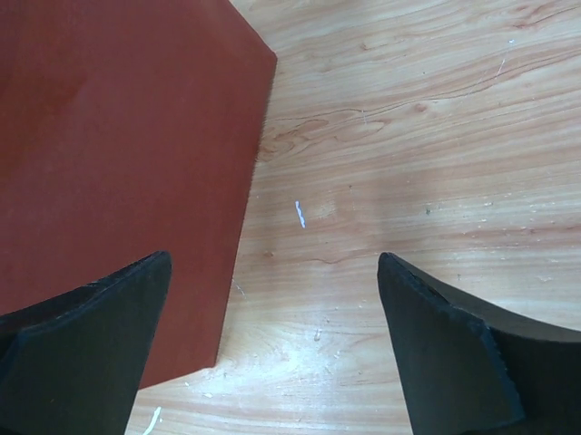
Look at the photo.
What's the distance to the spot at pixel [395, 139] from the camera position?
30.0 centimeters
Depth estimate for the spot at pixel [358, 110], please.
31.7 centimeters
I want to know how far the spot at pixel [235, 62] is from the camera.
29.6 centimeters
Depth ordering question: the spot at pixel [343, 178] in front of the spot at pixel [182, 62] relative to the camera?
Nope
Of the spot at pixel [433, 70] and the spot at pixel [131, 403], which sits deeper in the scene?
The spot at pixel [433, 70]
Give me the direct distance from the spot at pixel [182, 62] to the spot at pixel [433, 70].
20.4 centimeters
